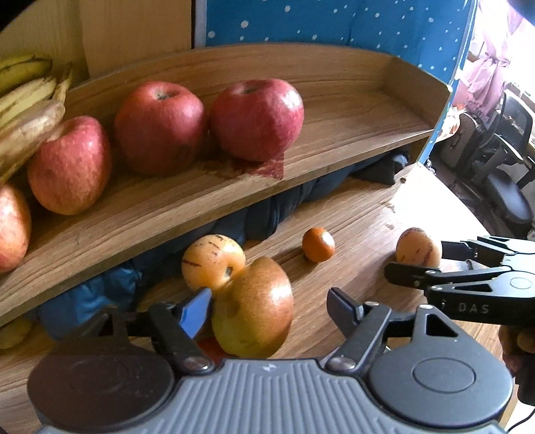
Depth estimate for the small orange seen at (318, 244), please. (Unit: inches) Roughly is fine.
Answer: 8
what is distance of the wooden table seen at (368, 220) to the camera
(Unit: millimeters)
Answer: 246
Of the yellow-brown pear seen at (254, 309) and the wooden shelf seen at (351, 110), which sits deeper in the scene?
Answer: wooden shelf
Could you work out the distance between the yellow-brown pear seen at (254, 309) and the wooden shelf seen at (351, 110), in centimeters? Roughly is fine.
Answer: 24
